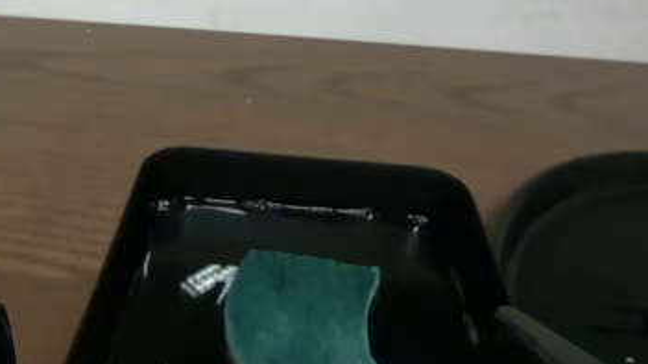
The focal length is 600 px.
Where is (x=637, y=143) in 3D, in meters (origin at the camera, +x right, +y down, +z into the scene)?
(0.244, -0.032, 0.502)

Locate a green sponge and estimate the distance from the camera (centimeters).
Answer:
[311,346], 26.2 centimeters

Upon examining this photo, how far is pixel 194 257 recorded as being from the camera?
1.081ft

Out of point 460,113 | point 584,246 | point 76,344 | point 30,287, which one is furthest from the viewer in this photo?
point 460,113

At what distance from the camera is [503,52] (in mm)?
618

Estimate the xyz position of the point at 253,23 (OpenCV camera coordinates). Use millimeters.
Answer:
(-70, -158, 581)

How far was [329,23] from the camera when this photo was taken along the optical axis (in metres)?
0.585

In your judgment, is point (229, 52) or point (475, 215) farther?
point (229, 52)

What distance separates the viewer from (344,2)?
1.878 feet

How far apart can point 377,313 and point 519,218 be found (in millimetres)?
122

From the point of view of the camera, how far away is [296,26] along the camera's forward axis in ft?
1.922

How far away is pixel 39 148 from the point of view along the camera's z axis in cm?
39.9

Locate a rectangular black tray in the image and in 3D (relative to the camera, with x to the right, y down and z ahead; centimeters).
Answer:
[281, 170], at (-2.6, -0.7, 35.8)

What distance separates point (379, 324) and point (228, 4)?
37.3 centimetres

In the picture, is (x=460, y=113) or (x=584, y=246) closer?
(x=584, y=246)

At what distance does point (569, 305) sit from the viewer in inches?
13.50

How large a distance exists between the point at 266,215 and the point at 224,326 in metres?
0.104

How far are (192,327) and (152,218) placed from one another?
80mm

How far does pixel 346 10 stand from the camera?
1.896 feet
